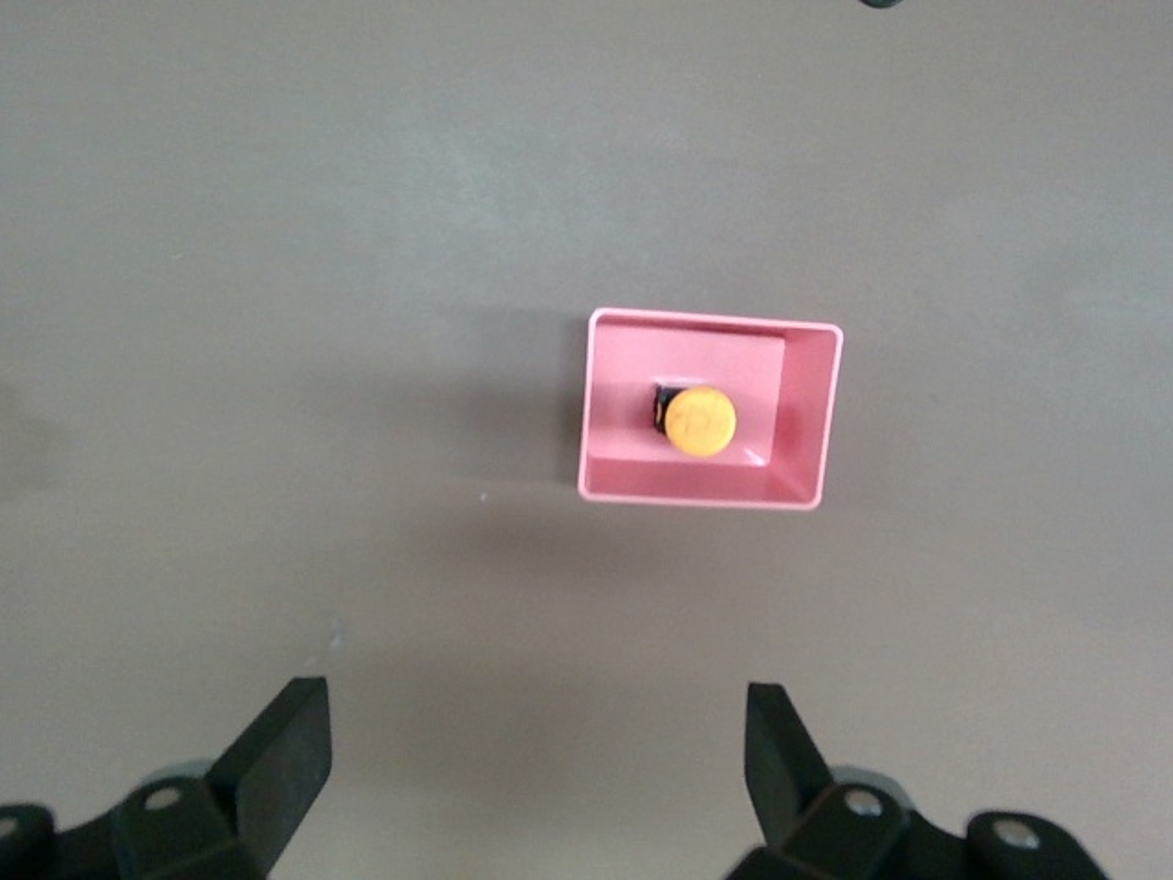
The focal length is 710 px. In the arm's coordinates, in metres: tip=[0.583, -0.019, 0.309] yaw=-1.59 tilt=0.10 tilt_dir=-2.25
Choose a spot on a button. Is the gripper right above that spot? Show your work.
Button: pixel (699, 422)
Where the gripper would land: (534, 451)
Gap right in the image ≈ 0.090 m
Gap up in the image ≈ 0.030 m
Image right, in the arm's axes = (cos(yaw), sin(yaw)) = (cos(-1.59), sin(-1.59)) = (-0.019, -1.000)
Image up, in the arm's axes = (-sin(yaw), cos(yaw)) = (1.000, -0.019)
Move = gap right · image right + gap up · image up = 0.090 · (-0.019, -1.000) + 0.030 · (1.000, -0.019) = (0.028, -0.091) m
Goal = tip + move = (0.583, -0.019) + (0.028, -0.091) = (0.611, -0.110) m
Length of the move = √(0.028² + (-0.091)²) = 0.095 m
Lined up (within 0.02 m)? 0.095 ≥ 0.02, so no
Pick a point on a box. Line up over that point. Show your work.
Box: pixel (706, 494)
Where the gripper would land: (534, 451)
Gap right in the image ≈ 0.102 m
Gap up in the image ≈ -0.019 m
Image right, in the arm's axes = (cos(yaw), sin(yaw)) = (cos(-1.59), sin(-1.59)) = (-0.019, -1.000)
Image up, in the arm's axes = (-sin(yaw), cos(yaw)) = (1.000, -0.019)
Move = gap right · image right + gap up · image up = 0.102 · (-0.019, -1.000) + (-0.019) · (1.000, -0.019) = (-0.021, -0.102) m
Goal = tip + move = (0.583, -0.019) + (-0.021, -0.102) = (0.562, -0.121) m
Length of the move = √((-0.021)² + (-0.102)²) = 0.104 m
Lined up already (within 0.02 m)? 0.104 ≥ 0.02, so no
